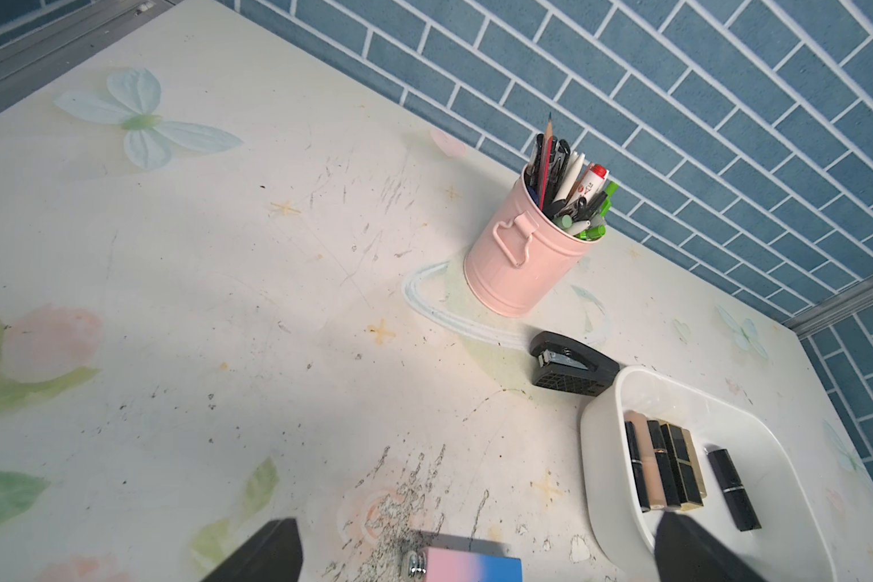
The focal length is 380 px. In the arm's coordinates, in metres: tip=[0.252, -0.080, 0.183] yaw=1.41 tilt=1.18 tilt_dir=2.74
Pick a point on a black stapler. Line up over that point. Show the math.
Black stapler: at (574, 368)
Going straight down, the gripper lands at: (324, 577)
Error right in the image ≈ 0.191 m
Error up in the image ≈ 0.159 m
Image right, in the arm's axes = (cos(yaw), sin(yaw)) = (cos(1.41), sin(1.41)) = (0.160, 0.987)
Image up, in the arm's axes = (-sin(yaw), cos(yaw)) = (-0.987, 0.160)
Move = error right × image right + error up × image up = 0.191 × (0.160, 0.987) + 0.159 × (-0.987, 0.160) = (-0.126, 0.214) m
Target = tip + move = (0.252, -0.080) + (-0.126, 0.214) = (0.126, 0.134) m
Length of the move = √((-0.126)² + 0.214²) = 0.248 m
Already lined up (within 0.02 m)? 0.248 ≥ 0.02, so no
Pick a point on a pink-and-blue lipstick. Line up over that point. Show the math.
Pink-and-blue lipstick: at (437, 568)
Going straight down, the gripper lands at: (324, 577)
Error right in the image ≈ 0.065 m
Error up in the image ≈ 0.005 m
Image right, in the arm's axes = (cos(yaw), sin(yaw)) = (cos(1.41), sin(1.41)) = (0.160, 0.987)
Image up, in the arm's axes = (-sin(yaw), cos(yaw)) = (-0.987, 0.160)
Move = error right × image right + error up × image up = 0.065 × (0.160, 0.987) + 0.005 × (-0.987, 0.160) = (0.005, 0.065) m
Target = tip + move = (0.252, -0.080) + (0.005, 0.065) = (0.257, -0.015) m
Length of the move = √(0.005² + 0.065²) = 0.065 m
Already lined up (within 0.02 m)? 0.065 ≥ 0.02, so no
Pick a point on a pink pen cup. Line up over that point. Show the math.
Pink pen cup: at (521, 256)
Going straight down, the gripper lands at: (324, 577)
Error right in the image ≈ 0.106 m
Error up in the image ≈ 0.223 m
Image right, in the arm's axes = (cos(yaw), sin(yaw)) = (cos(1.41), sin(1.41)) = (0.160, 0.987)
Image up, in the arm's axes = (-sin(yaw), cos(yaw)) = (-0.987, 0.160)
Move = error right × image right + error up × image up = 0.106 × (0.160, 0.987) + 0.223 × (-0.987, 0.160) = (-0.203, 0.140) m
Target = tip + move = (0.252, -0.080) + (-0.203, 0.140) = (0.049, 0.060) m
Length of the move = √((-0.203)² + 0.140²) = 0.247 m
Already lined up (within 0.02 m)? 0.247 ≥ 0.02, so no
